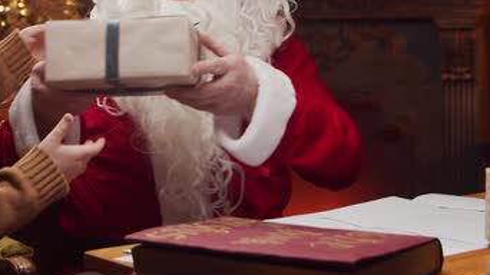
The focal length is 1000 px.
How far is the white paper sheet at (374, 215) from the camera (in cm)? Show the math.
Opposite edges: (271, 220), (486, 241)
True size ≈ 36.7 cm
Apparent size = √((486 - 271)² + (241 - 220)²) = 216 px
Depth = focal length × true size / apparent size = 1000 × 36.7 / 216 = 169.9 cm
